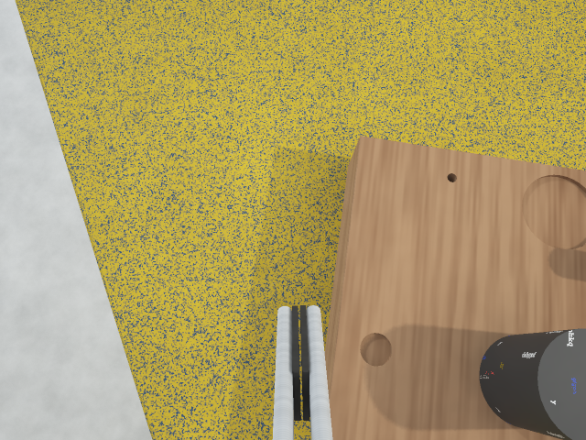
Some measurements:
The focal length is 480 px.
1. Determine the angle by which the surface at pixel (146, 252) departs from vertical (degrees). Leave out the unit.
90
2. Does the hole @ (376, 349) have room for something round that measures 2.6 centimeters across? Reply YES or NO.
NO
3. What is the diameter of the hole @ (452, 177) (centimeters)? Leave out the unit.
0.6
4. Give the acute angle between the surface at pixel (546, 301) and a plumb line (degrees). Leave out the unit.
90
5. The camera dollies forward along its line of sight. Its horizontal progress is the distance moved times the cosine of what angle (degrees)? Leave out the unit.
74
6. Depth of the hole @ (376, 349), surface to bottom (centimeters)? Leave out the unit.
0.4
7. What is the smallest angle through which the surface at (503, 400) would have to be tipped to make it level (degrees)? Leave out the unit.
90
